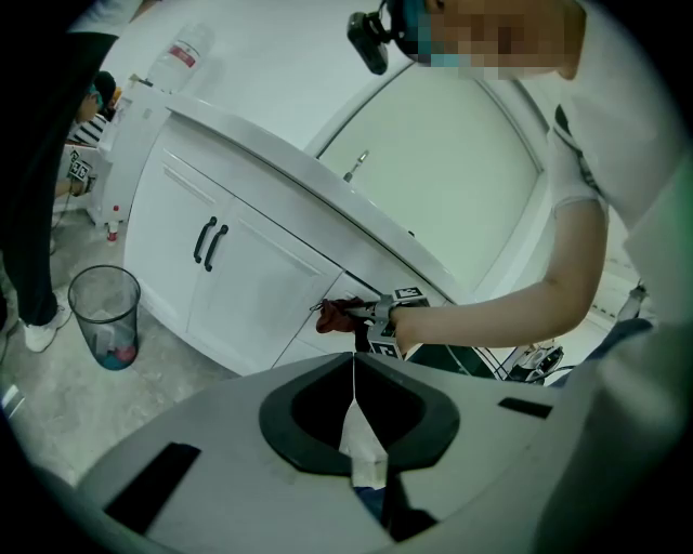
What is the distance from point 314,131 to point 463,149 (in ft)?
3.426

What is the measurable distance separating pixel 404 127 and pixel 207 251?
1227 mm

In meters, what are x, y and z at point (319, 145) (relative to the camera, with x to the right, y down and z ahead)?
(-0.163, -0.711, 0.749)

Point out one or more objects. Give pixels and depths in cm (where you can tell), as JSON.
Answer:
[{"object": "mesh waste bin", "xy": [104, 316]}, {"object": "cloth", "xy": [339, 316], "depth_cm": 36.4}]

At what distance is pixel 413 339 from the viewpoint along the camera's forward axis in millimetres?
259

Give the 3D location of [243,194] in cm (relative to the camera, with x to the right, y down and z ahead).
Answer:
(-22.2, -16.9, 28.5)

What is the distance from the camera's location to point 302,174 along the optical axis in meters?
0.264

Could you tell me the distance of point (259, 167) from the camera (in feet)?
0.893

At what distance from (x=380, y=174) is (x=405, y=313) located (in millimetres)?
900

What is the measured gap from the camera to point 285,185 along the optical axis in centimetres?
29.2

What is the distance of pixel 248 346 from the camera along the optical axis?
15.50 inches

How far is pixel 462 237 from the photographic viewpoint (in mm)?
1045

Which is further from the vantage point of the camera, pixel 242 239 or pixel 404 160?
pixel 404 160

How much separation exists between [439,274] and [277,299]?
1.265 feet

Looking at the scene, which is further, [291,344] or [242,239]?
[291,344]

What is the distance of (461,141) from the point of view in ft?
2.768

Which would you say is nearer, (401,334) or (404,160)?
(401,334)

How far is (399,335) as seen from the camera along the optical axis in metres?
0.271
